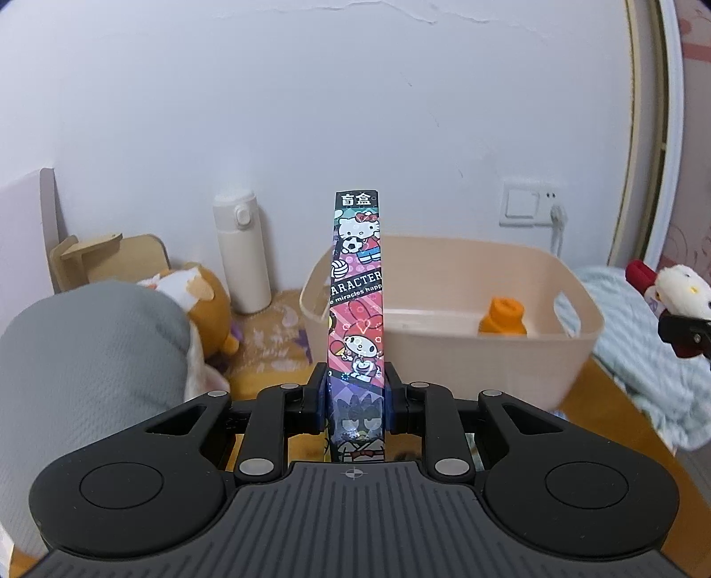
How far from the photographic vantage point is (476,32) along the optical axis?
0.393m

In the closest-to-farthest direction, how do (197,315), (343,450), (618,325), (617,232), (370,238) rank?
(343,450)
(370,238)
(197,315)
(618,325)
(617,232)

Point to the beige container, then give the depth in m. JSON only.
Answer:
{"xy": [449, 351], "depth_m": 0.261}

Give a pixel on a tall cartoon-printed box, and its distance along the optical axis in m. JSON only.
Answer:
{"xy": [358, 285], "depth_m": 0.136}

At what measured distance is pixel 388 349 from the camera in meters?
0.271

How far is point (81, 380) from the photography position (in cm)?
18.5

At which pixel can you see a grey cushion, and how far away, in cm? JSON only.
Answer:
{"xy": [85, 369], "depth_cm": 19.2}

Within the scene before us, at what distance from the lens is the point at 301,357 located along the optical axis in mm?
412

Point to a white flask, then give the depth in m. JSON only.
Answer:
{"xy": [242, 254], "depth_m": 0.446}

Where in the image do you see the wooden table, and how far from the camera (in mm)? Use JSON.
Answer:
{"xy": [613, 414], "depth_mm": 290}

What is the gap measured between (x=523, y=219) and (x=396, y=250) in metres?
0.316

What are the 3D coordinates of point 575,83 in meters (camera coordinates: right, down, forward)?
(0.436, -0.417, 0.453)

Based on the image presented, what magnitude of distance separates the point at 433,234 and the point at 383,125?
21.0 centimetres

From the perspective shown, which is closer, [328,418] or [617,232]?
[328,418]

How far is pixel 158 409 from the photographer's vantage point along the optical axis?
0.206 meters

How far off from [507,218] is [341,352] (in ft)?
1.838

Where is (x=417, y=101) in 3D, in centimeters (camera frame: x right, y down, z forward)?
(9.4, -29.6, 44.7)

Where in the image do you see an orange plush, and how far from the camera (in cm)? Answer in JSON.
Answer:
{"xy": [200, 303], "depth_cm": 35.9}

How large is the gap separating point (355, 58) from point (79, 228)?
536mm

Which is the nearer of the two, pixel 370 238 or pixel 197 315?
pixel 370 238

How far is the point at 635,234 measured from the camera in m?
0.644

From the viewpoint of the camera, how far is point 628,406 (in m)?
0.295

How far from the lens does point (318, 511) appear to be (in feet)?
0.161
